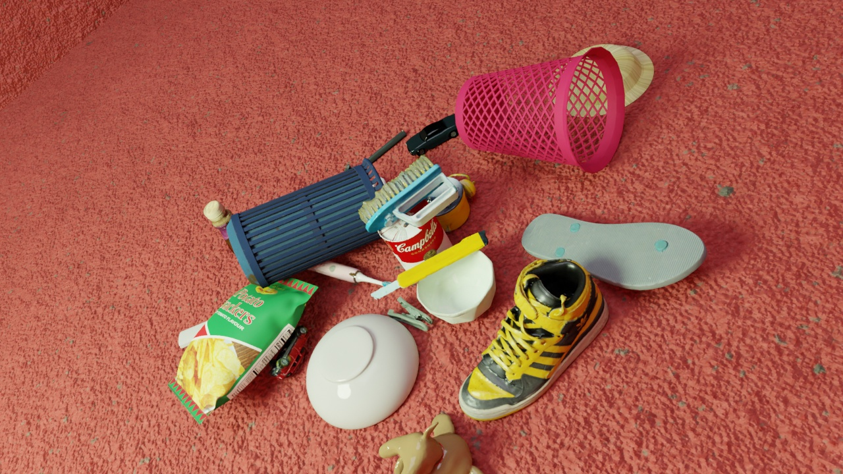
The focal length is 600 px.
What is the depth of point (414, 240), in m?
0.89
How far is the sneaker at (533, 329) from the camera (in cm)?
75.8
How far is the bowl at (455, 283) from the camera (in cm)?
87.7
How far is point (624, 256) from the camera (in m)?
0.80
